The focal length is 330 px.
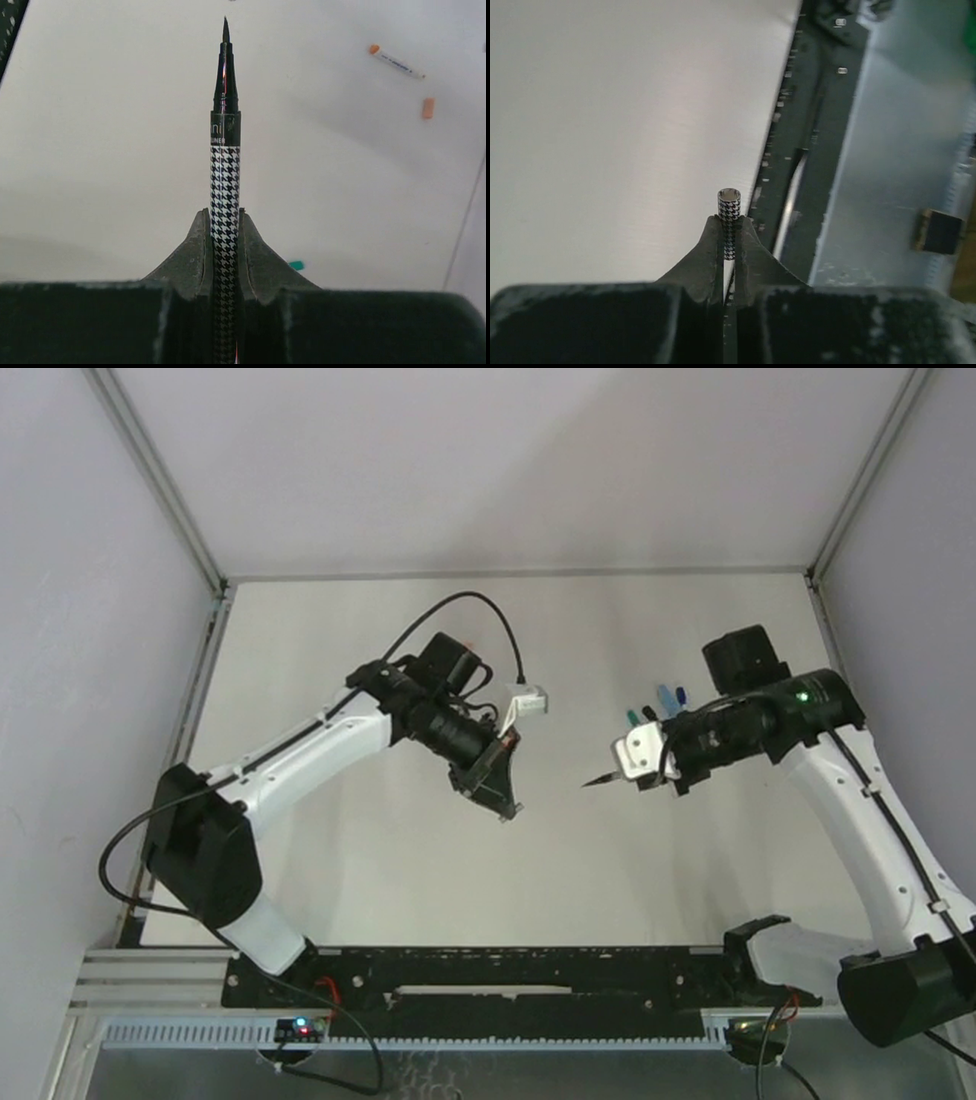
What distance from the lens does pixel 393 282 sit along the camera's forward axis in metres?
0.53

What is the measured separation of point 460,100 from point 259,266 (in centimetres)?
60.5

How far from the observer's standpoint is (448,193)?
0.56 m

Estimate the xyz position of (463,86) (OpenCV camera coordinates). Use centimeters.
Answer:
(36.3, -15.8, 55.0)

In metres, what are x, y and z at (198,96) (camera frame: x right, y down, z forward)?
(-0.050, -0.096, 0.365)

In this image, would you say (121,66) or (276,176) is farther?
(276,176)

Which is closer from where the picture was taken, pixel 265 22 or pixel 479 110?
pixel 265 22

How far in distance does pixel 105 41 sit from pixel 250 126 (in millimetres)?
180

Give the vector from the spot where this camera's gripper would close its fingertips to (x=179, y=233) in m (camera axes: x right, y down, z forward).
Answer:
(-0.065, 0.043, 0.223)

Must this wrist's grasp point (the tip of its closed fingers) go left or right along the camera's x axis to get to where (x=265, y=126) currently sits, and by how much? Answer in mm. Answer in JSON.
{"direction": "right", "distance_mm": 34}

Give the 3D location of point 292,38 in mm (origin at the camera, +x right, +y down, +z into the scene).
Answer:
(60, -178, 406)

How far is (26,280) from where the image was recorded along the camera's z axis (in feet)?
1.02

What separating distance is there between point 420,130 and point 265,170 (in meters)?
0.28

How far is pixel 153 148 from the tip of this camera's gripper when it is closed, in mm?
226

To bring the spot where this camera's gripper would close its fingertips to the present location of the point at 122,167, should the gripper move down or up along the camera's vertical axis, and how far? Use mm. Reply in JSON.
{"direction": "up", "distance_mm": 32}

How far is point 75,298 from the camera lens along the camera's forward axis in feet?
0.11

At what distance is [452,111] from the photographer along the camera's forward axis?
545 millimetres

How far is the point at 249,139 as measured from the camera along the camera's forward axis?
396mm

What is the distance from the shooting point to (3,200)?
29.7cm

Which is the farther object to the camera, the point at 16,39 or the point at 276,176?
the point at 276,176

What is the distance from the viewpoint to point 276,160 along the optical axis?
16.38 inches

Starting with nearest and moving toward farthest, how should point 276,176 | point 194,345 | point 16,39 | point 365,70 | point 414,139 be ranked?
point 194,345, point 16,39, point 276,176, point 365,70, point 414,139

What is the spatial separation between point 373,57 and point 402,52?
0.181ft

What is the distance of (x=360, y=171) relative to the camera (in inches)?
18.70

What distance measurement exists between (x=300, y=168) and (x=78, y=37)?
0.956 feet

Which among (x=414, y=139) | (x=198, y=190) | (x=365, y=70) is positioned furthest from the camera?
(x=414, y=139)

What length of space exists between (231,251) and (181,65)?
0.30 m
